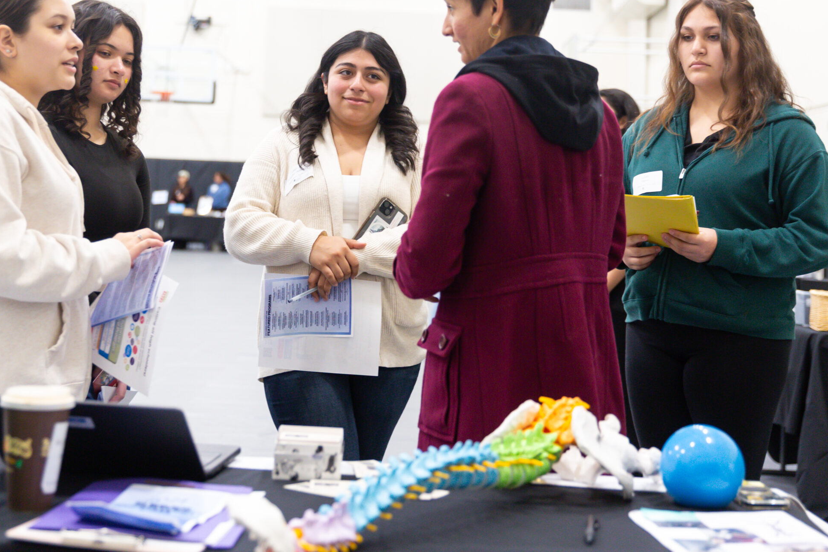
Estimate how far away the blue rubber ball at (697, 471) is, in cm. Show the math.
Edge pixels: (660, 466), (744, 466)
Real size: about 10.2 cm
Apparent size = 744 - 660 = 84 px
Focal length: about 820 px
Distance from the camera = focal length * real size / apparent size = 820 * 10.2 / 84 = 99.6 cm
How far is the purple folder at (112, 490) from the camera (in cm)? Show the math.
Edge pixels: (46, 512), (243, 531)
Real size: about 20.3 cm
Apparent size = sqrt((243 - 46)^2 + (531 - 512)^2) = 198 px
Distance from the camera = focal length * real size / apparent size = 820 * 20.3 / 198 = 84.1 cm
